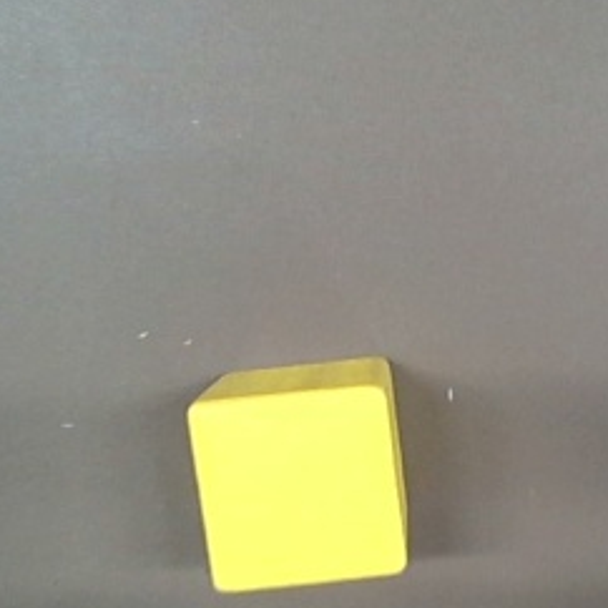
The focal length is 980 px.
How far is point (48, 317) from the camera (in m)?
0.28
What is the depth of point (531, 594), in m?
0.30
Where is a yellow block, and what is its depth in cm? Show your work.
Pixel: (297, 445)
Edges: (200, 486), (400, 464)
Size in pixels = √((400 − 200)² + (486 − 464)²) = 201 px
Actual size ≈ 4.9 cm
Distance = focal length × actual size / size in pixels = 980 × 4.9 / 201 = 23.9 cm
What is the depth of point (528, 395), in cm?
28.7
